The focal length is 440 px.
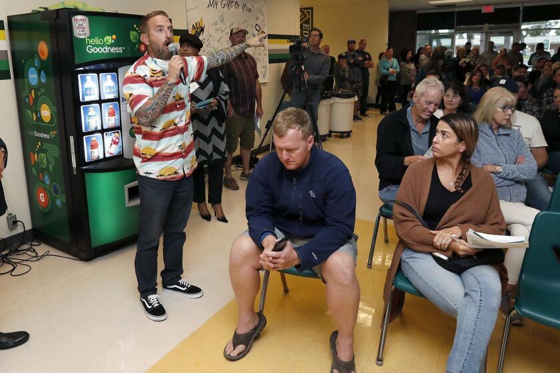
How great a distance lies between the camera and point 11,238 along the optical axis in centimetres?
319

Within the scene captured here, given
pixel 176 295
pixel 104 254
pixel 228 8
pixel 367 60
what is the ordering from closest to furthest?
pixel 176 295
pixel 104 254
pixel 228 8
pixel 367 60

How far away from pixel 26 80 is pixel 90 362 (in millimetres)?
1981

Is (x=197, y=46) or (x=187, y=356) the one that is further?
(x=197, y=46)

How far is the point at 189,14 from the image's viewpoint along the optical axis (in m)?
4.43

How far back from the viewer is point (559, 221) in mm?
1700

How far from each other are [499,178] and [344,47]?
921cm

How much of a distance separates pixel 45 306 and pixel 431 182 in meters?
2.20

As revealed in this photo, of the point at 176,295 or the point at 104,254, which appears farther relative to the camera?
the point at 104,254

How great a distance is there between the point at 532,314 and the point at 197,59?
200 centimetres

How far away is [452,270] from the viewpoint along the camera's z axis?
1.91 metres

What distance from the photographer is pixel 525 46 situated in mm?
9672

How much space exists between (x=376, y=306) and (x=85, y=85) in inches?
87.5

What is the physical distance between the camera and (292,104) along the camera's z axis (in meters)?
5.80

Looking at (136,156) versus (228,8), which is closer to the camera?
(136,156)

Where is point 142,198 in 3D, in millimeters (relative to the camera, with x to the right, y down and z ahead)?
(-734, 62, 2363)

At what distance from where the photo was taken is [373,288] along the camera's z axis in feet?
8.84

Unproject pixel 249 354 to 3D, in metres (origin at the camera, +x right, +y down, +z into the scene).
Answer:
(-0.15, 0.80, 2.12)

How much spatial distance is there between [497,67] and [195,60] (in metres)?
5.27

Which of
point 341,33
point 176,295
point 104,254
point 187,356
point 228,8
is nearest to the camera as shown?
point 187,356

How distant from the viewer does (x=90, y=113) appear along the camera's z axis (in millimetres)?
2852

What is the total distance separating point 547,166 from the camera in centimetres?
345

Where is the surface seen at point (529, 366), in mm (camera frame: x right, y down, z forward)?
(1143, 823, 2029)
